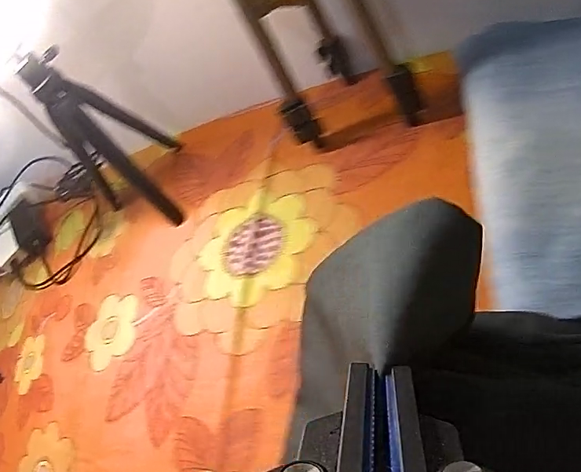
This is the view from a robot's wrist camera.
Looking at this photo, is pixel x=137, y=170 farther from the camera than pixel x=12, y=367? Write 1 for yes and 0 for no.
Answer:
0
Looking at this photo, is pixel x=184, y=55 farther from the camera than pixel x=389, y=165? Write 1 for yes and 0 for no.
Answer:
1
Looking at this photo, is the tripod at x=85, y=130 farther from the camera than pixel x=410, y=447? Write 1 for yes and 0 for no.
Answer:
1
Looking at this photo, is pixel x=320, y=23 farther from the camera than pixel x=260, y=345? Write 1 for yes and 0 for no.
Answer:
1
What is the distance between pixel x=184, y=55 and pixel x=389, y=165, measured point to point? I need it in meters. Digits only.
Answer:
0.235
